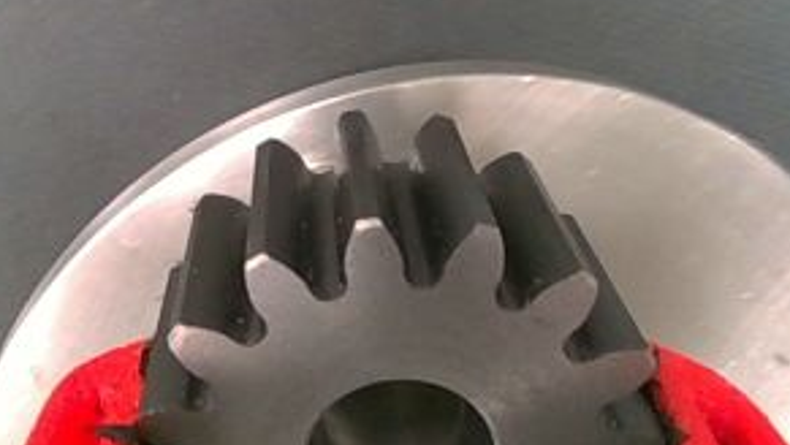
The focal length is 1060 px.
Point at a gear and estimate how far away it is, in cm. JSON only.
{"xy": [397, 364], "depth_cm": 8.2}
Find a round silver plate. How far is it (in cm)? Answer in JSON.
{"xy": [737, 269], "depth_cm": 14.4}
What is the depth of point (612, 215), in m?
0.14
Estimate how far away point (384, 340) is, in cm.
8.1
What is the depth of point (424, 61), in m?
0.14
